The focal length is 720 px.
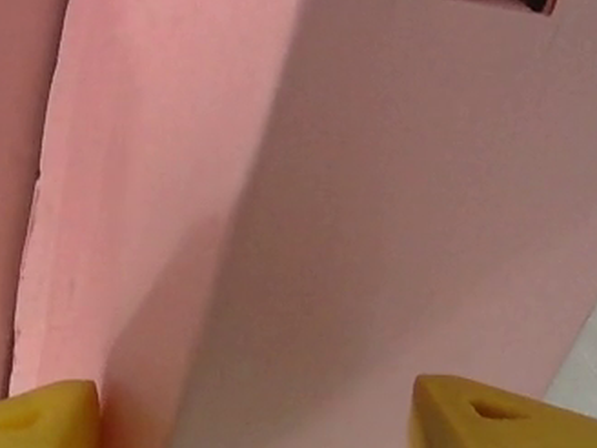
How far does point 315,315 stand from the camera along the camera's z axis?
0.085m

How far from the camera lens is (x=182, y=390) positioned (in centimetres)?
7.8

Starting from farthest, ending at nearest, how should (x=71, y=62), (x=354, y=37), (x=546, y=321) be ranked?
(x=546, y=321) → (x=71, y=62) → (x=354, y=37)

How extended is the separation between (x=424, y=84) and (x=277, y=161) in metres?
0.019

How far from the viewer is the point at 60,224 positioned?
3.84 inches

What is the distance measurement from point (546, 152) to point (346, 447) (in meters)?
0.051

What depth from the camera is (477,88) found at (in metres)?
0.082

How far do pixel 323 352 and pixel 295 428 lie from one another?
0.013 meters

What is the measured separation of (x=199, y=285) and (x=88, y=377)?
32 millimetres

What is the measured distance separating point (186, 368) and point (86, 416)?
0.055ft

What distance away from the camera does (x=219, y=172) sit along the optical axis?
69 millimetres

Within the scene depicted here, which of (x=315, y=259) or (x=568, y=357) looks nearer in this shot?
(x=315, y=259)

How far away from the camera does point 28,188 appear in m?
0.101

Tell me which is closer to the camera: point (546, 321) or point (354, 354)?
point (354, 354)

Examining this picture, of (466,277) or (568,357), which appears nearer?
(466,277)

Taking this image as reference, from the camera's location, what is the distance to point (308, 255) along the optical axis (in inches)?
3.09

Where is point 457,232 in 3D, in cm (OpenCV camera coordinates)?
(2.1, 0.1, 9.7)

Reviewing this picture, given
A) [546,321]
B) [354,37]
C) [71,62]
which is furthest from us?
[546,321]

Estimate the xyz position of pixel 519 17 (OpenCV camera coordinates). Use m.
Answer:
(0.025, -0.023, 0.080)

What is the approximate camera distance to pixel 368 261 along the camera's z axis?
0.087 metres

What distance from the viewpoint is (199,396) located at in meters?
0.080

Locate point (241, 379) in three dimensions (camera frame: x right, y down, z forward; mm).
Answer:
(-7, 17, 83)
